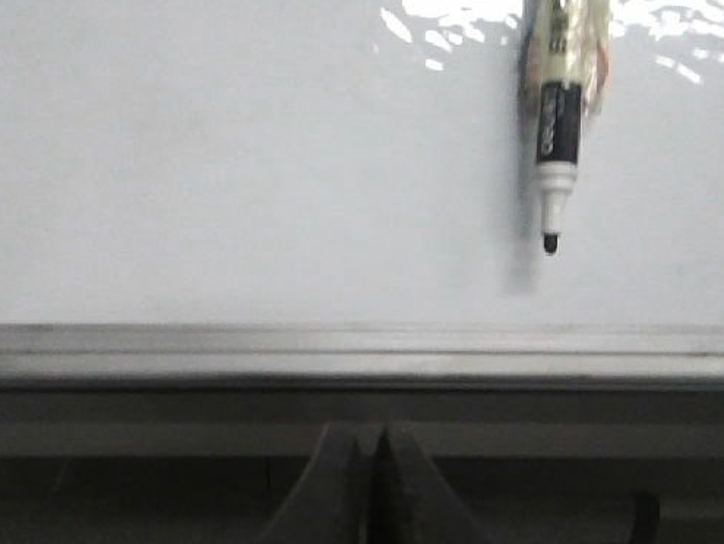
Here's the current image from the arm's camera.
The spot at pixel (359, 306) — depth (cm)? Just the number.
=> 26.3
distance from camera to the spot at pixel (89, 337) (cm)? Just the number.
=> 26.0
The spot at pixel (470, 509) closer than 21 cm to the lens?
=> no
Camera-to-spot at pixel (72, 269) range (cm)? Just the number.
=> 26.1
